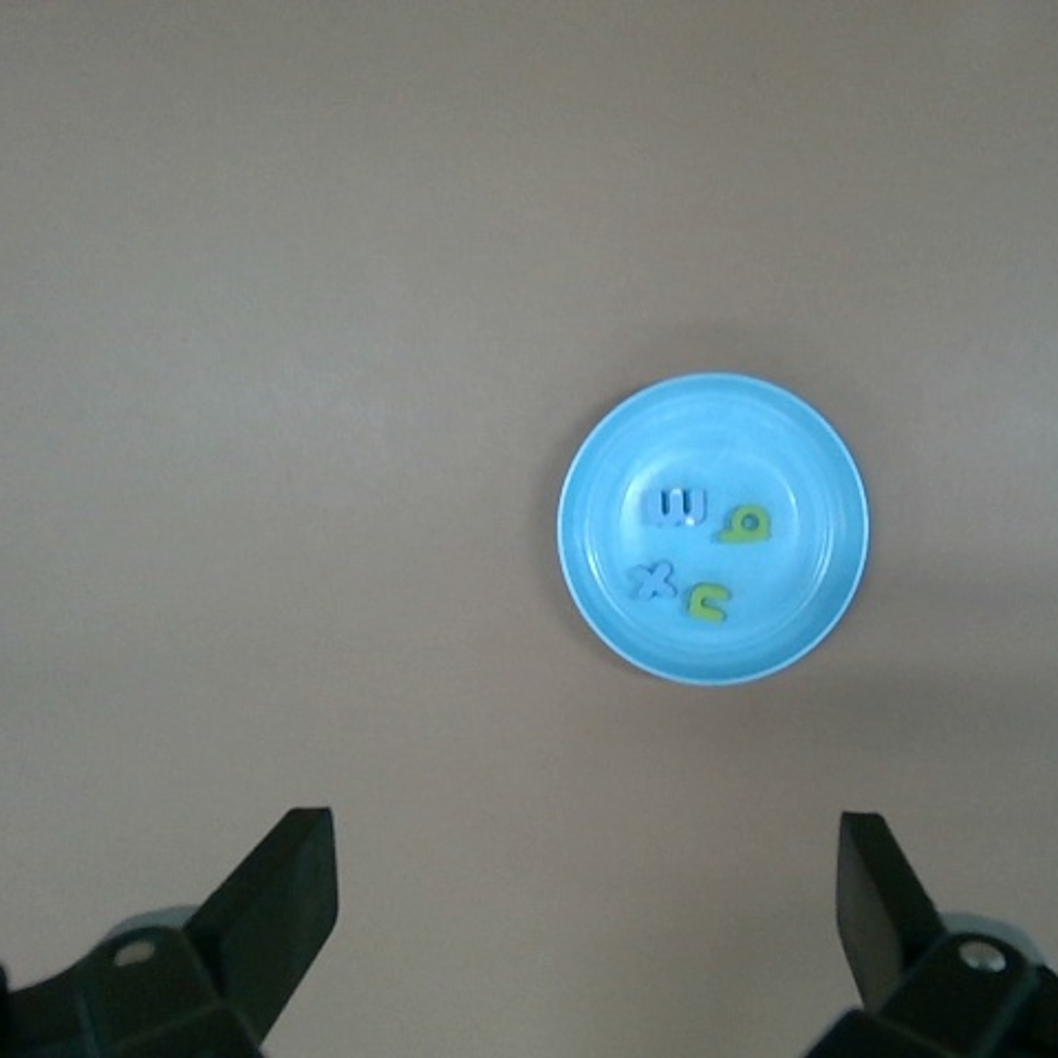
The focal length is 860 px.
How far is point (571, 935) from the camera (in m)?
0.590
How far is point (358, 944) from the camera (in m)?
0.586
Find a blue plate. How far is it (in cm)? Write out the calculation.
Location: (713, 505)
Edges: (558, 530), (867, 530)
Span in pixels = 867 - 558 = 309 px
Real span ≈ 19.8 cm
Distance from the camera = focal length · real span / span in pixels = 860 · 19.8 / 309 = 55.1 cm
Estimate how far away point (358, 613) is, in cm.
57.0
